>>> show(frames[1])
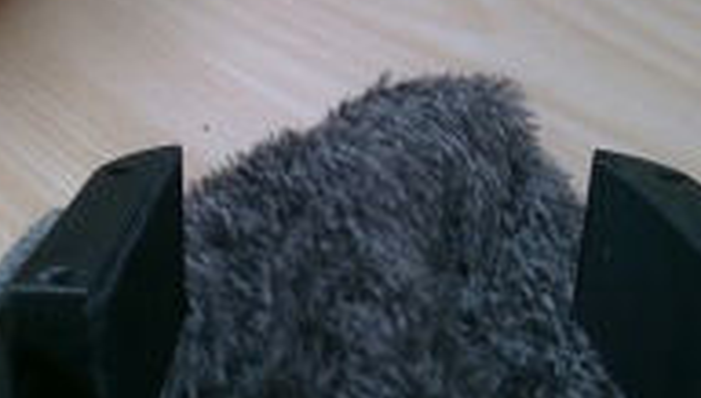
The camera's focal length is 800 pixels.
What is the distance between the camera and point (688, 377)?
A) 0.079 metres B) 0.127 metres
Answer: A) 0.079 metres
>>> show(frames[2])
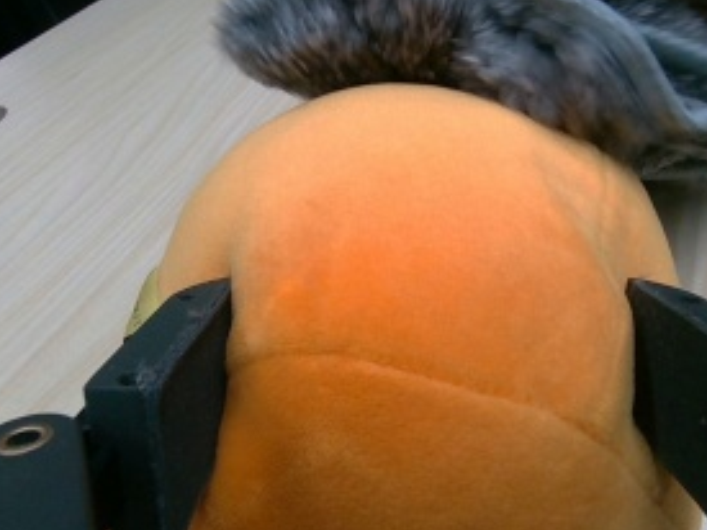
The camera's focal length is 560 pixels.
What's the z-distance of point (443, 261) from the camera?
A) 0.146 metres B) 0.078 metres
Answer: B) 0.078 metres
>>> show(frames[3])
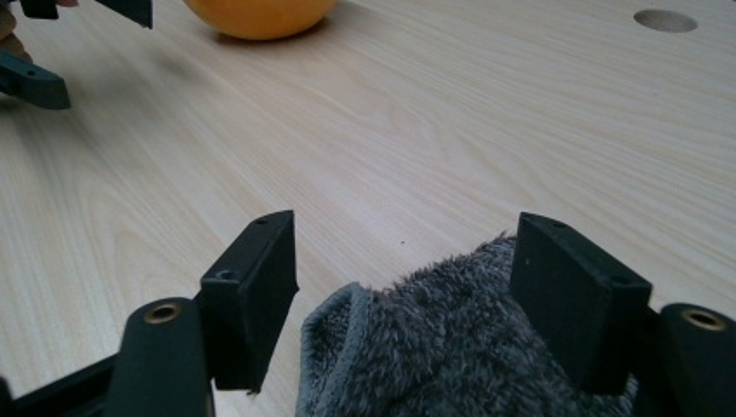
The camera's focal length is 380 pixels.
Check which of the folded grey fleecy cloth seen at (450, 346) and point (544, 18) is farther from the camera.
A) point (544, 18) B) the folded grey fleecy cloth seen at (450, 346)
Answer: A) point (544, 18)
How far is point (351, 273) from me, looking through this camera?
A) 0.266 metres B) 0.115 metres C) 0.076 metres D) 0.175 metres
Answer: D) 0.175 metres
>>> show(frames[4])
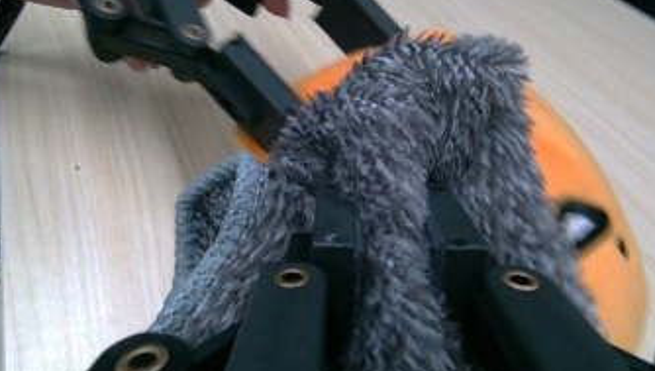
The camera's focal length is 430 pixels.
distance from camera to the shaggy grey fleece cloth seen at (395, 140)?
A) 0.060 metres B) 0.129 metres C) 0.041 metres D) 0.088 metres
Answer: D) 0.088 metres
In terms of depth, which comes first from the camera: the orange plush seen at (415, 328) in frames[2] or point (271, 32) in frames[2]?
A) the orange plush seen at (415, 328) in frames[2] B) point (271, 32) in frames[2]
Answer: A) the orange plush seen at (415, 328) in frames[2]
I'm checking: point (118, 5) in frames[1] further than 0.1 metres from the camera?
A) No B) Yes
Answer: B) Yes
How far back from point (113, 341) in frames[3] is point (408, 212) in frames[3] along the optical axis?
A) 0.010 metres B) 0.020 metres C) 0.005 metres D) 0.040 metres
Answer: D) 0.040 metres
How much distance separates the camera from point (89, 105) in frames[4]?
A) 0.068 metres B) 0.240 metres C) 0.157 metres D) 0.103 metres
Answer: B) 0.240 metres
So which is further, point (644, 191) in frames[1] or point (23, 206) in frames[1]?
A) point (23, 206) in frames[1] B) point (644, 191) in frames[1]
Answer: A) point (23, 206) in frames[1]
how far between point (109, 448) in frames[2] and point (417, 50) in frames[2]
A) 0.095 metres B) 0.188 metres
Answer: A) 0.095 metres
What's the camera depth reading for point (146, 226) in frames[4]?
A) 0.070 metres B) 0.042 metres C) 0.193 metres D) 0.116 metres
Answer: C) 0.193 metres
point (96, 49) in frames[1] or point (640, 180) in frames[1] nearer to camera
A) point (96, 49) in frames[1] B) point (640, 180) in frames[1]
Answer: B) point (640, 180) in frames[1]
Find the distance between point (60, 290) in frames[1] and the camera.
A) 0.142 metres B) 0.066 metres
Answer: B) 0.066 metres
